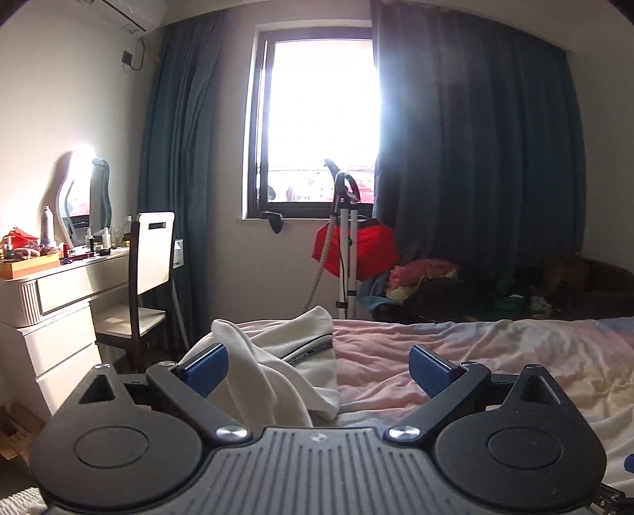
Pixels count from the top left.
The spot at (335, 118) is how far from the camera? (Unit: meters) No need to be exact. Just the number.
1.82
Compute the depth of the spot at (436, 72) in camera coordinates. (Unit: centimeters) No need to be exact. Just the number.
148
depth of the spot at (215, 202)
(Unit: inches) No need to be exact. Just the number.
78
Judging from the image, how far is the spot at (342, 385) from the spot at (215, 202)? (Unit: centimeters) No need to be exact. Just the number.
182
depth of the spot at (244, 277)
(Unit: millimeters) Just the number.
2009
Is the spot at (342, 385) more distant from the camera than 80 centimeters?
no
